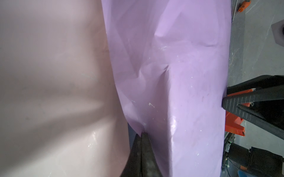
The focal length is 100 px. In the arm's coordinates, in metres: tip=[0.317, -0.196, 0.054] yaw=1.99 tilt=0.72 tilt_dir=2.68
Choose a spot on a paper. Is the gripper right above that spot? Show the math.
Paper: pixel (184, 76)
Where the gripper would land: (140, 141)
Offset right in the image ≈ 0.014 m
Offset up in the image ≈ 0.057 m
Image right, in the arm's axes = (cos(yaw), sin(yaw)) = (cos(1.99), sin(1.99)) = (-0.407, 0.913)
Image up, in the arm's axes = (-sin(yaw), cos(yaw)) = (-0.913, -0.407)
Move = offset right * image right + offset up * image up = 0.014 * (-0.407, 0.913) + 0.057 * (-0.913, -0.407) = (-0.058, -0.010) m
New position = tip + move = (0.317, -0.196) + (-0.058, -0.010) = (0.259, -0.206) m
Distance to move = sqrt((-0.058)^2 + (-0.010)^2) = 0.059 m
Lined up (within 0.02 m)? 0.059 >= 0.02, so no
